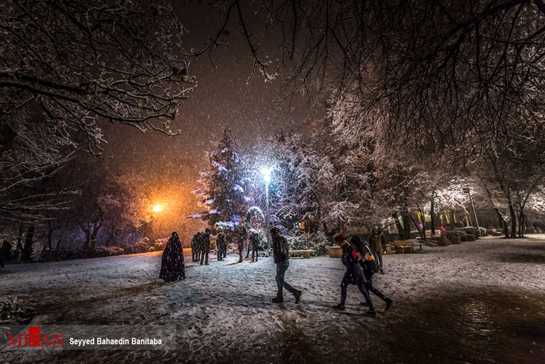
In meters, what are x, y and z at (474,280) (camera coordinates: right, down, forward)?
(7.18, 3.50, 7.77)

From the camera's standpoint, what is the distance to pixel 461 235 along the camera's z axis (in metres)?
23.5

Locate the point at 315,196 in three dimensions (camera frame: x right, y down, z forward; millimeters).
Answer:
(4370, 1471, 22281)

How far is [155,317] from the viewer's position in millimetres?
5016

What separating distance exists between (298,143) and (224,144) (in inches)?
344

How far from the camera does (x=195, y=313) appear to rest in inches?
207

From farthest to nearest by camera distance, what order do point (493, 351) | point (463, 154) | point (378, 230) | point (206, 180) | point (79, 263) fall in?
point (206, 180), point (79, 263), point (378, 230), point (463, 154), point (493, 351)

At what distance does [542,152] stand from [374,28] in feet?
31.7

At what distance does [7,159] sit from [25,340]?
4.78 metres

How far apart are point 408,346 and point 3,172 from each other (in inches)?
417

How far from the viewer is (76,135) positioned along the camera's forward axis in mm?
6043

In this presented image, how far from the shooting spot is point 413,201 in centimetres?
2348

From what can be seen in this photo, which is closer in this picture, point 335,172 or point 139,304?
point 139,304

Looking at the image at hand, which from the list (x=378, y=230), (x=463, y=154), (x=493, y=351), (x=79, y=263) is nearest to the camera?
(x=493, y=351)

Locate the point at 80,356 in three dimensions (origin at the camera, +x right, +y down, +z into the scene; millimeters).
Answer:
(-3069, 2787, 3506)

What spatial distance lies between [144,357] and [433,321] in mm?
5392

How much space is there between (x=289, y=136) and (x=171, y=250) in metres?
18.1

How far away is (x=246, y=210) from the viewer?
24359 millimetres

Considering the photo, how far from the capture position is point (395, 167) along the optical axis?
61.8 ft

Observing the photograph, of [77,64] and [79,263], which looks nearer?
[77,64]

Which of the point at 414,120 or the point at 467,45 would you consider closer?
the point at 414,120

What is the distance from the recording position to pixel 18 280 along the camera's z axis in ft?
32.9

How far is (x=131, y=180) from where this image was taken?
29.3m
